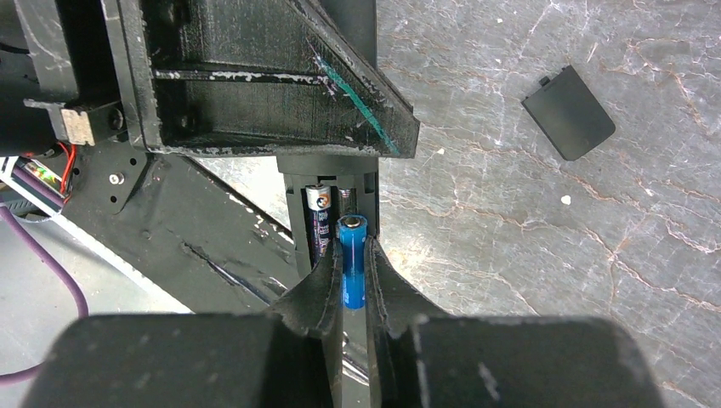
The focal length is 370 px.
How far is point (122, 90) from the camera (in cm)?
9.9
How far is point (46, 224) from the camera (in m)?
0.338
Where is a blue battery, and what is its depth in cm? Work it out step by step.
Location: (351, 224)
Endpoints: (352, 215), (352, 308)
Size in pixels = 308 − 215 = 93 px
True size ≈ 3.5 cm
Depth = focal length × true size / size in pixels = 370 × 3.5 / 93 = 13.9 cm
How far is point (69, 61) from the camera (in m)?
0.091
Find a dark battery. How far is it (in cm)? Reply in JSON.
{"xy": [316, 191], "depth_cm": 14.1}
